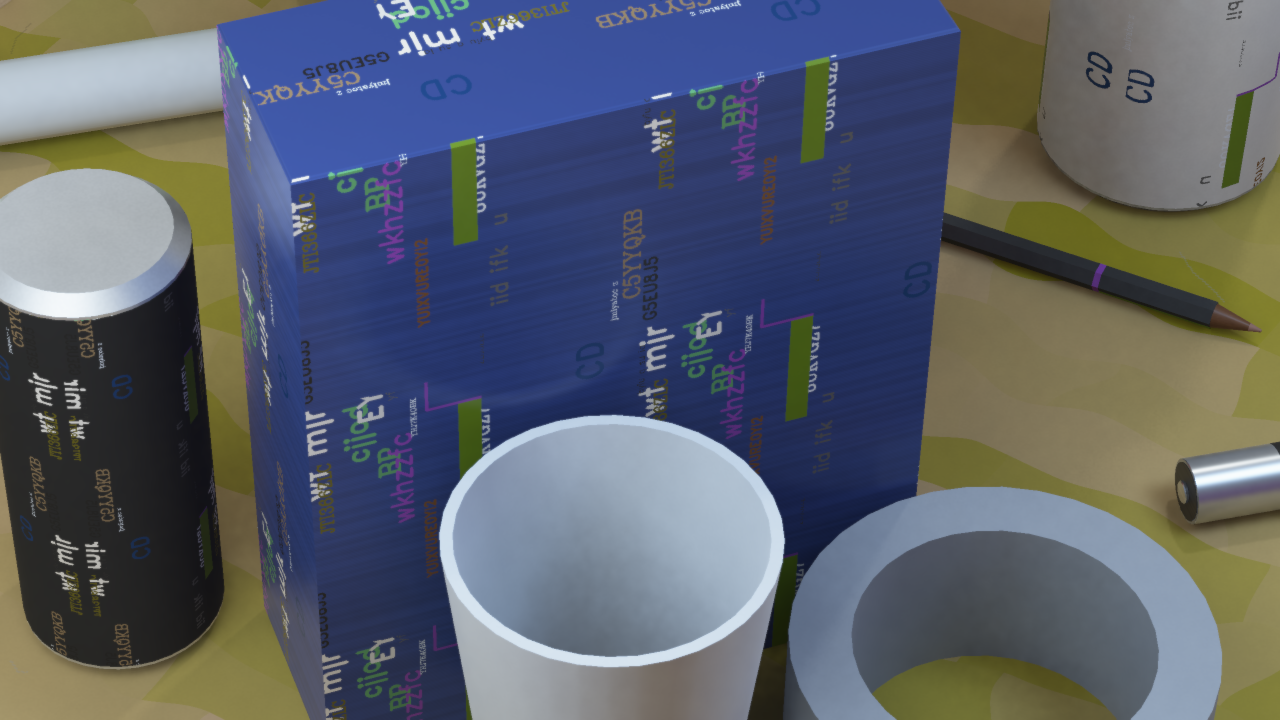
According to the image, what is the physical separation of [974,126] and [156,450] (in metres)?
0.324

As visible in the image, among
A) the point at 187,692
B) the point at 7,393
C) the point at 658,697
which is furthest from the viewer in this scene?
the point at 187,692

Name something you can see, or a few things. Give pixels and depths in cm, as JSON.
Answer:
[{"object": "box", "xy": [567, 276], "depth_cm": 86.2}, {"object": "pencil", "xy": [1091, 275], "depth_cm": 107.9}]

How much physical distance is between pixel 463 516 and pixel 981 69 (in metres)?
0.345

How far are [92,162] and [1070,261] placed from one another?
293 millimetres

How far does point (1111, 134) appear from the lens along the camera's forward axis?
1091 mm

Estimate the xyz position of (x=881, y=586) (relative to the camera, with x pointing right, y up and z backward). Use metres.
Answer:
(0.061, -0.057, -0.943)

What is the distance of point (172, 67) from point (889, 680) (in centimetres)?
30.2

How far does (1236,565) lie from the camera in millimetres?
1007

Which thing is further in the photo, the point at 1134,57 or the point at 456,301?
the point at 1134,57

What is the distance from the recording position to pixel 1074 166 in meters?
1.109

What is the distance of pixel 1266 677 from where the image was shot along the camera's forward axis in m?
0.978

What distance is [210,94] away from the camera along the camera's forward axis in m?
1.120

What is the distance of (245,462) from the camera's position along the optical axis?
1.029m

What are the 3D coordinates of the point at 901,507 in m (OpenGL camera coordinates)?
(0.067, -0.038, -0.954)

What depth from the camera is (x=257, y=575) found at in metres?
0.999

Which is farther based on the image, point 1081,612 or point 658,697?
point 1081,612

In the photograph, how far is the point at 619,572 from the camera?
0.916m
